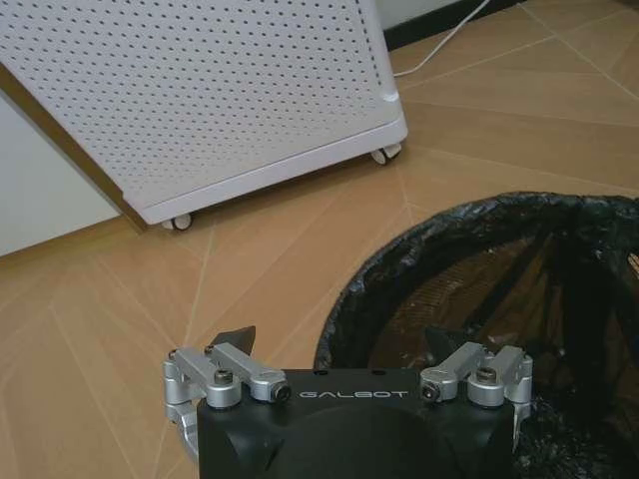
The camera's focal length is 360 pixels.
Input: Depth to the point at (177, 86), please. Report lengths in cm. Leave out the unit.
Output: 55.6
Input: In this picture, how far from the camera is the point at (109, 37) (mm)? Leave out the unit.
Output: 472
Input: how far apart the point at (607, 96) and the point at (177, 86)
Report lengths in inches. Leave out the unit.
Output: 29.6
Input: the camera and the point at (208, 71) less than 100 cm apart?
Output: yes
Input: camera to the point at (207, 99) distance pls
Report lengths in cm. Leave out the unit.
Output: 59.1
